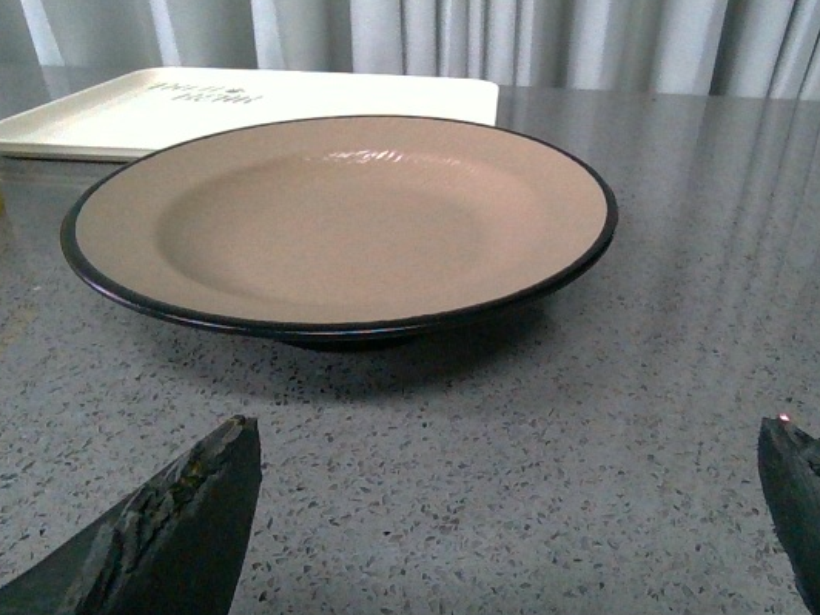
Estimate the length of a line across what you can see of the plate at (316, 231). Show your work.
True size ≈ 20.3 cm
Edges: (62, 246), (617, 214)
Size in the image = √((617 − 62)² + (246 − 214)²) = 556 px
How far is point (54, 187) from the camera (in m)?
0.394
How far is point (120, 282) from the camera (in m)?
0.193
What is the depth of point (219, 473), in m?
0.084
